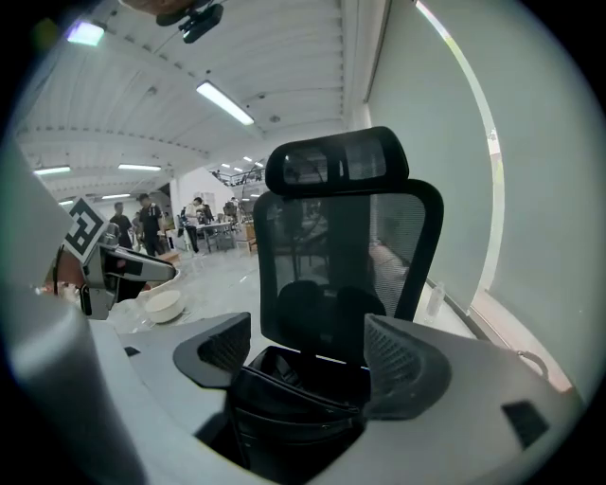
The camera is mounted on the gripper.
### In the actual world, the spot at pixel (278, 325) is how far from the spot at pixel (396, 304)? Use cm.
My estimate is 35.5 cm.

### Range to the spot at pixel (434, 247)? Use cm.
Roughly 26.3 cm from the viewpoint.

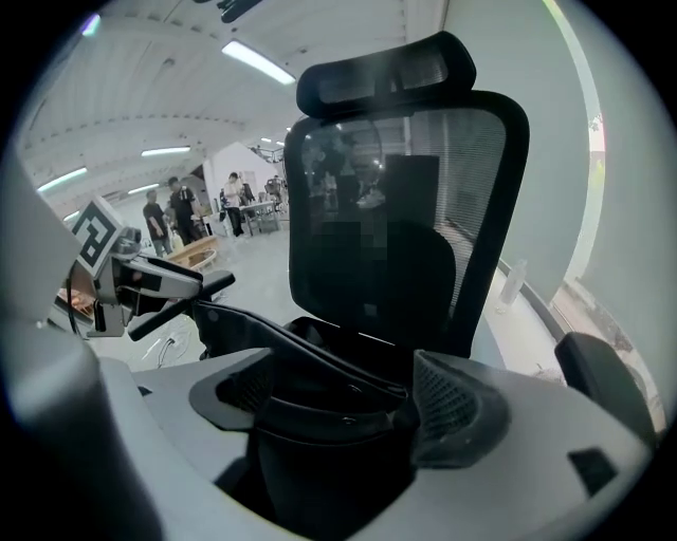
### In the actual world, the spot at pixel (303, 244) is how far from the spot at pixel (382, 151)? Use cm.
My estimate is 26.9 cm.

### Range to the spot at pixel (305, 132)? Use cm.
Roughly 31.6 cm from the viewpoint.

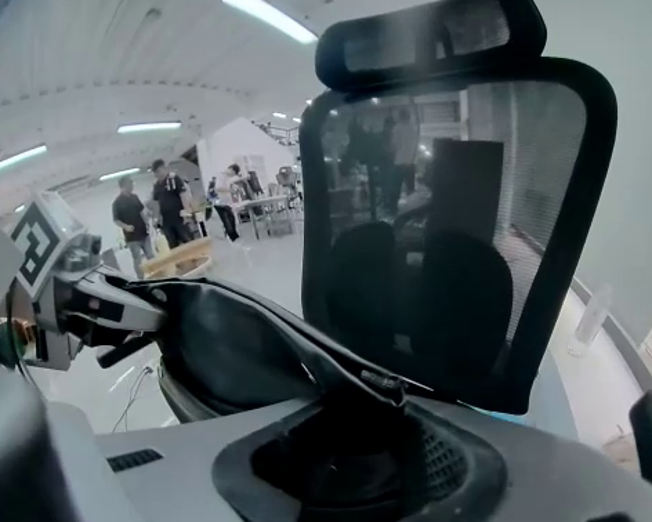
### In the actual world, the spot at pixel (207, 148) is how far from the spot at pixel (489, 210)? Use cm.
My estimate is 667.5 cm.

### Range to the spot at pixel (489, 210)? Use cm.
Roughly 22.1 cm from the viewpoint.

